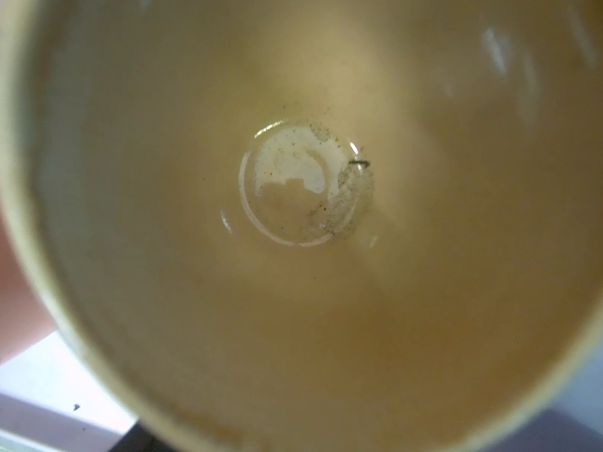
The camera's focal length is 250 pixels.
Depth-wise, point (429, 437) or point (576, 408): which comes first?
point (429, 437)
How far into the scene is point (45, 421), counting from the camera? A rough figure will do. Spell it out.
twelve centimetres
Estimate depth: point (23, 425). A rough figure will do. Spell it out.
twelve centimetres
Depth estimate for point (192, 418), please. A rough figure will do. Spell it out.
four centimetres
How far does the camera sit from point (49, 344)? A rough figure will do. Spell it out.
twelve centimetres
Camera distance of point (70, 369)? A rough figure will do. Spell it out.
twelve centimetres
